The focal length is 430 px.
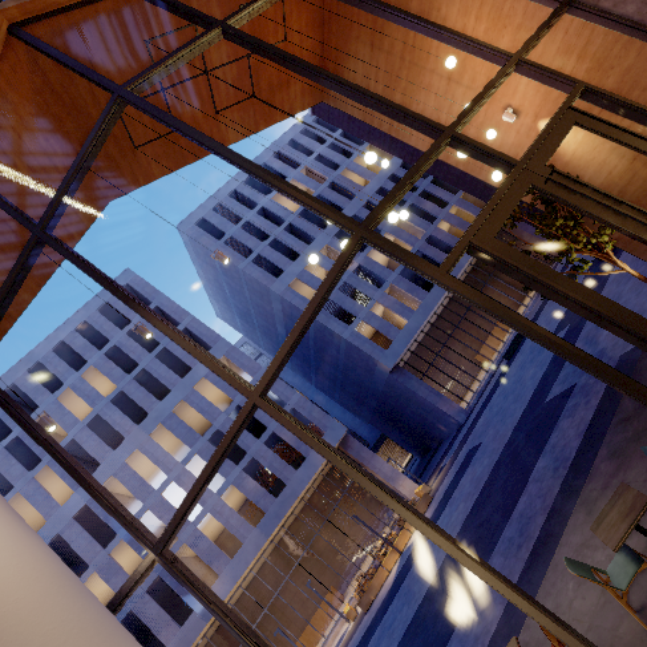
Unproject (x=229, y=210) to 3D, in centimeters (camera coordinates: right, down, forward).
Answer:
(-850, -1018, 3831)

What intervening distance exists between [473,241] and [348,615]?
75.8 feet

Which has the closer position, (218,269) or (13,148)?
(13,148)

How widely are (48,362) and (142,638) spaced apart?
19814 mm

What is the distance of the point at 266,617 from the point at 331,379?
745 inches

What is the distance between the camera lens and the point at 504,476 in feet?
43.5

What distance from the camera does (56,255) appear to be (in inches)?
358

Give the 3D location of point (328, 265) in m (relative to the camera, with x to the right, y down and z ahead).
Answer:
(0.42, -4.61, 33.52)

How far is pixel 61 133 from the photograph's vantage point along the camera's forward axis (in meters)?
8.28

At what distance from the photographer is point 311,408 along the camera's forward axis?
1112 inches

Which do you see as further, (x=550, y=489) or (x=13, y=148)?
(x=550, y=489)

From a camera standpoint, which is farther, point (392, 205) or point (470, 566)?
point (392, 205)

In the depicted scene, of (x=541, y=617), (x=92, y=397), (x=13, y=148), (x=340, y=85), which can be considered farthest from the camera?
(x=92, y=397)

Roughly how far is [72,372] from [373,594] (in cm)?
2364

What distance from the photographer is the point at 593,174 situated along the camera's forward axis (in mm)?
8776

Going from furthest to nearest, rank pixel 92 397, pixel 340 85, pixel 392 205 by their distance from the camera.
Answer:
pixel 92 397
pixel 340 85
pixel 392 205

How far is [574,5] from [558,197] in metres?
4.38

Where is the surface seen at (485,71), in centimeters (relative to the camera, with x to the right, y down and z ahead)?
(328, -511, 859)

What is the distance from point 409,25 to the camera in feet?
22.2

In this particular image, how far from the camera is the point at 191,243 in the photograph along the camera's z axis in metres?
36.1

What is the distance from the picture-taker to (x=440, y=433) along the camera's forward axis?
108 feet

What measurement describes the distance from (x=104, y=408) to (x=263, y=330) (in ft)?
55.3

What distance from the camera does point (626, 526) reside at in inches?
165
